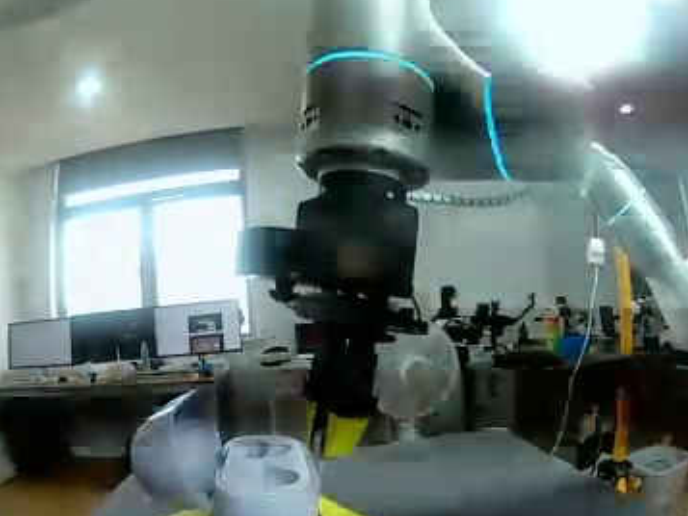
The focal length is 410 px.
range to pixel (211,366) (metres): 2.23
more distant of pixel (122,260) / pixel (120,347): pixel (122,260)
camera depth of pixel (234,189) (metres): 2.97
pixel (257,206) depth from viewpoint (metres): 2.92
distant one of pixel (486,453), pixel (24,168): pixel (24,168)
estimated 3D distance, pixel (24,168) to pixel (486,453) (metres): 3.67
pixel (120,347) to pixel (234,189) dist (metres): 1.42
